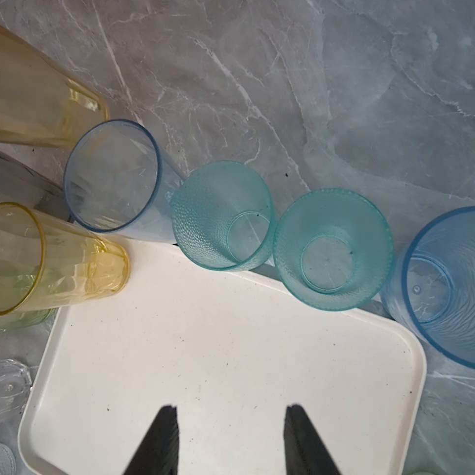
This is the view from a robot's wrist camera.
<question>Which vertical direction in the image is the frosted blue tumbler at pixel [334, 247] from the tray at pixel [200, 340]? Answer up or down.</question>
<answer>up</answer>
<question>Which way must the tray at pixel [200, 340] move to reach the frosted blue tumbler, left or right?</question>
<answer>right</answer>
<question>Does a 16 centimetres forward stroke of the gripper leave the fingertips short of the frosted blue tumbler?</question>
<answer>yes</answer>
